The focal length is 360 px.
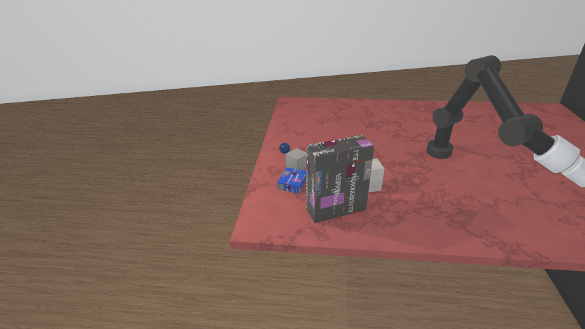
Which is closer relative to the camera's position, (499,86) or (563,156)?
(563,156)

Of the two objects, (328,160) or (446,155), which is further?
(446,155)

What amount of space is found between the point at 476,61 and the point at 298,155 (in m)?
0.584

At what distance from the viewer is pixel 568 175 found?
809 mm

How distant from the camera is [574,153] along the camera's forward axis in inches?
31.83

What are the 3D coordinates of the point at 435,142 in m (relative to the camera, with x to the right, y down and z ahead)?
(0.491, -0.075, 1.229)

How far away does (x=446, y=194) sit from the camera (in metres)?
1.061

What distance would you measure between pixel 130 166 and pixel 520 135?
232.5cm

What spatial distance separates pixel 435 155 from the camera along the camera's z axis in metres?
1.225

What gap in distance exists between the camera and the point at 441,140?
120.7 cm

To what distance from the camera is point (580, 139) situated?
132.6 cm

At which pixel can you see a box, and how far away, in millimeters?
(338, 177), 908 millimeters

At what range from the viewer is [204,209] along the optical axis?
6.769 feet

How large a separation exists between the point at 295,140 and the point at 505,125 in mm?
709

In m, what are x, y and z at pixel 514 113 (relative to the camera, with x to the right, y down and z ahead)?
(0.534, -0.122, 0.860)

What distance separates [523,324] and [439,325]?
1.110 ft

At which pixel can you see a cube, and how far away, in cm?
[296, 159], 114.0 cm

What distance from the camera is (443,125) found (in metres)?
1.163
